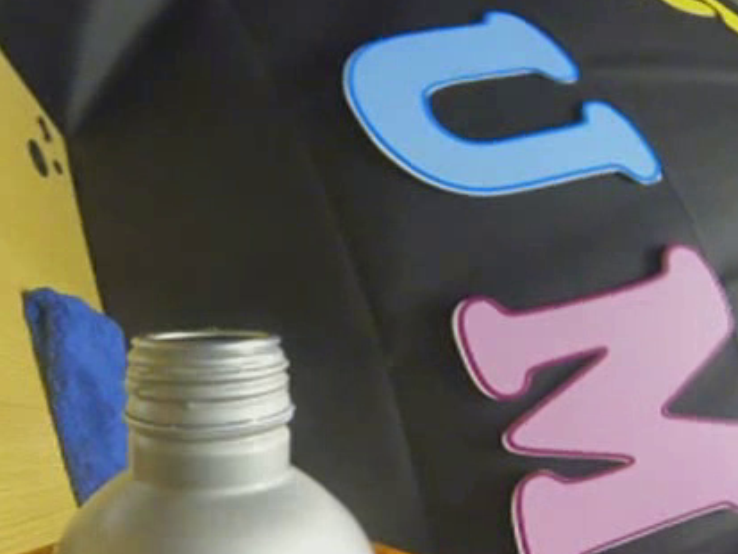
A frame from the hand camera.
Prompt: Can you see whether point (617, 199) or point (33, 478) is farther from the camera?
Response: Point (617, 199)

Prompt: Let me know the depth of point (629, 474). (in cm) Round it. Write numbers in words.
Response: Fifty centimetres

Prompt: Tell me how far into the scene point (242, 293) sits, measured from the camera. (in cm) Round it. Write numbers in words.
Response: Fifty-six centimetres

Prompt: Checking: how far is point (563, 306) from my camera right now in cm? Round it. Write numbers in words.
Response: Fifty-four centimetres

